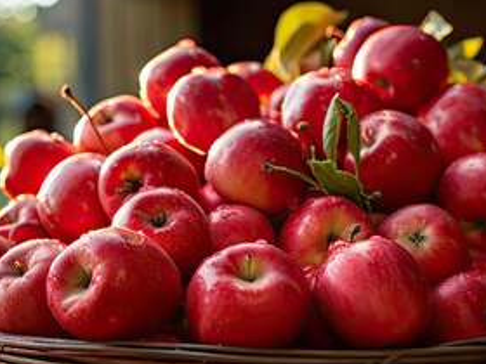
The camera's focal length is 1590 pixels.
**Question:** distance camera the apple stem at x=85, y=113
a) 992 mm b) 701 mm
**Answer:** a

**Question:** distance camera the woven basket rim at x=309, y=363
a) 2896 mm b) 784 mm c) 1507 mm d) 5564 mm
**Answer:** b

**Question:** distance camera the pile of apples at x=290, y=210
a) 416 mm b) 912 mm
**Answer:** b

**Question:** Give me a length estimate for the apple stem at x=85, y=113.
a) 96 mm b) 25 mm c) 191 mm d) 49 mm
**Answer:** d

